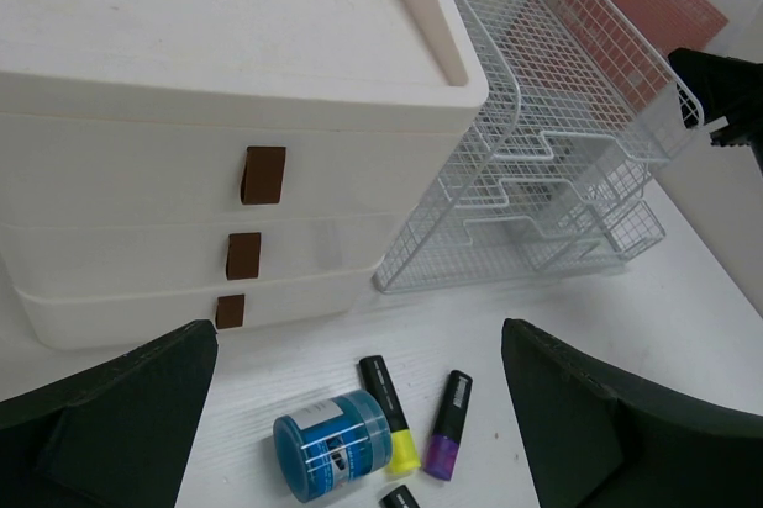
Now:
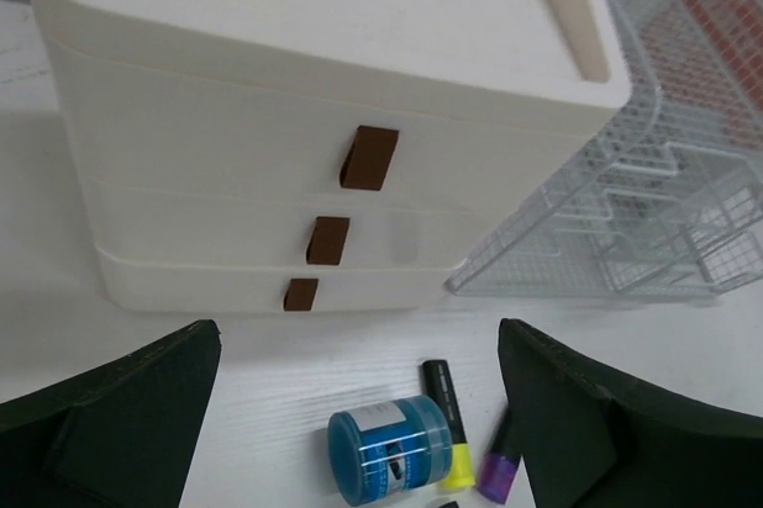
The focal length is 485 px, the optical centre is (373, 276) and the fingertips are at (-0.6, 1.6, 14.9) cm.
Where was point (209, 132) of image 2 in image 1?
[109, 168]
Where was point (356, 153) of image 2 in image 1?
[249, 172]
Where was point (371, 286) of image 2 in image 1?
[297, 295]
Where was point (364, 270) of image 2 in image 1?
[286, 280]
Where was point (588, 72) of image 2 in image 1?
[450, 77]
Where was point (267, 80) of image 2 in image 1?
[154, 116]
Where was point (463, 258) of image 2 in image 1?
[380, 257]
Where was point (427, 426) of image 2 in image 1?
[365, 417]
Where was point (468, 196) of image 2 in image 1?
[366, 199]
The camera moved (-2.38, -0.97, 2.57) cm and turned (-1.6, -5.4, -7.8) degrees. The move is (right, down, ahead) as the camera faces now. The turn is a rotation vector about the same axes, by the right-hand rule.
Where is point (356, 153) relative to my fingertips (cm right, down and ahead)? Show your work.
In image 1: (249, 172)
Lens distortion: small
With the camera's turn undone = (249, 172) rotated by (1.6, 5.4, 7.8) degrees = (312, 147)
Shift in x = 312 − 356 = -44 px
Pixels from centre = 312 − 373 = -61 px
Depth = (focal length × move right − pixels from centre × move ahead) / shift = (485 × (-2.38) − (-61) × 2.57) / (-44) = (-1154.3 − (-156.77)) / (-44) = -997.53 / (-44) = 22.7 cm
Right of the camera = (x − centre x) × depth / focal length = (356 − 373) × 22.7 / 485 = -0.8 cm
Down from the camera = (y − centre y) × depth / focal length = (153 − 276) × 22.7 / 485 = -5.8 cm
Offset = (right, down, depth) − fingertips = (-0.8, -5.8, 22.7) − (-0.6, 1.6, 14.9) = (-0.2, -7.4, 7.8) cm
Between the fingers? no
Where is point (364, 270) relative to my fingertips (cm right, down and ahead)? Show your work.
In image 1: (286, 280)
Lens distortion: small
With the camera's turn undone = (286, 280) rotated by (1.6, 5.4, 7.8) degrees = (334, 258)
Shift in x = 334 − 364 = -30 px
Pixels from centre = 334 − 373 = -39 px
Depth = (focal length × move right − pixels from centre × move ahead) / shift = (485 × (-2.38) − (-39) × 2.57) / (-30) = (-1154.3 − (-100.23)) / (-30) = -1054.07 / (-30) = 35.1 cm
Right of the camera = (x − centre x) × depth / focal length = (364 − 373) × 35.1 / 485 = -0.7 cm
Down from the camera = (y − centre y) × depth / focal length = (270 − 276) × 35.1 / 485 = -0.4 cm
Offset = (right, down, depth) − fingertips = (-0.7, -0.4, 35.1) − (-0.6, 1.6, 14.9) = (-0.1, -2.0, 20.2) cm
Between the fingers? no
